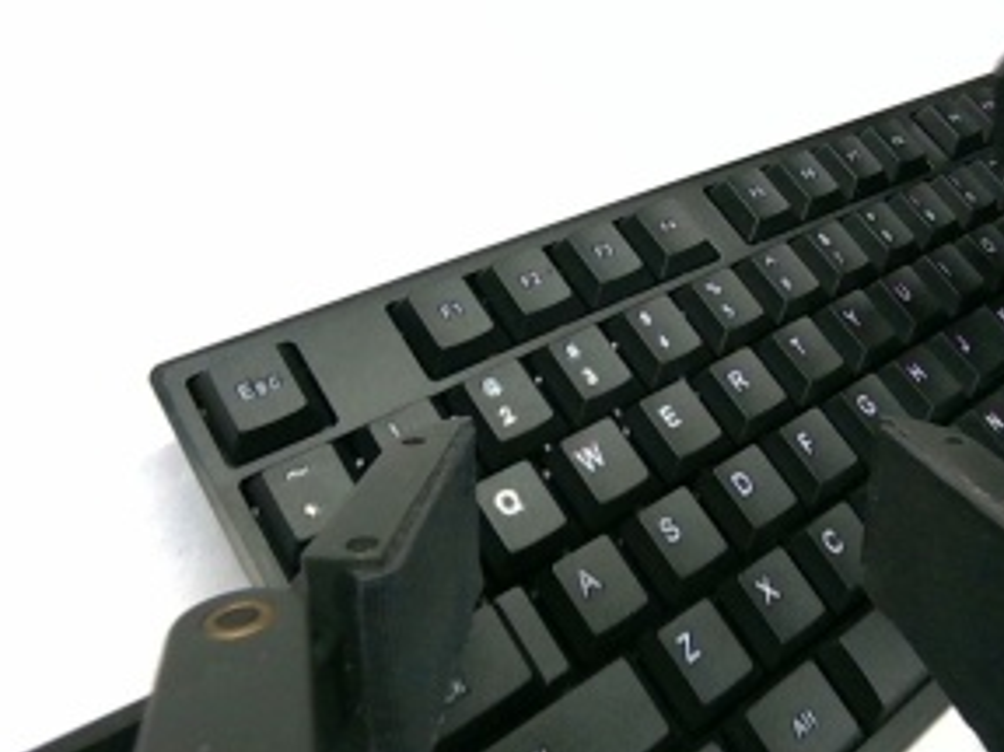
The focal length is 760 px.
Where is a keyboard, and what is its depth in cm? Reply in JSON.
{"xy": [676, 348], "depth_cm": 15.8}
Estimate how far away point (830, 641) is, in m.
0.14
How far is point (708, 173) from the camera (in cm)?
19.1
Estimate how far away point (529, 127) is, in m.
0.21
